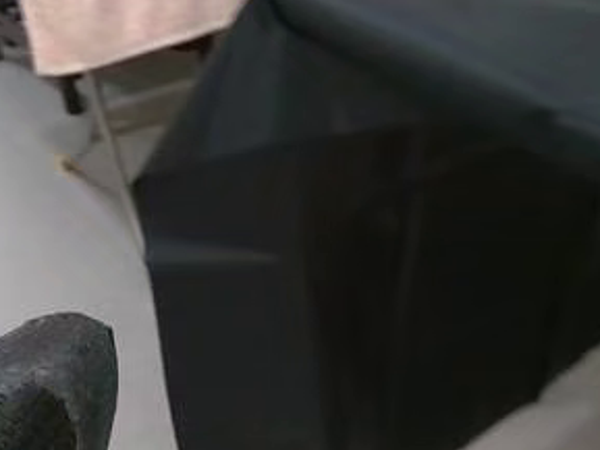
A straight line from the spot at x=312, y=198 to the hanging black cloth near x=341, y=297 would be 8.9 cm long.
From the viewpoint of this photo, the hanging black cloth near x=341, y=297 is 53.8 cm away.
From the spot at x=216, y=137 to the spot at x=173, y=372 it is 18.7 cm.
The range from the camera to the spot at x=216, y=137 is 46.1 cm.
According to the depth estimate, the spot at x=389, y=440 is 68.3 cm from the camera.
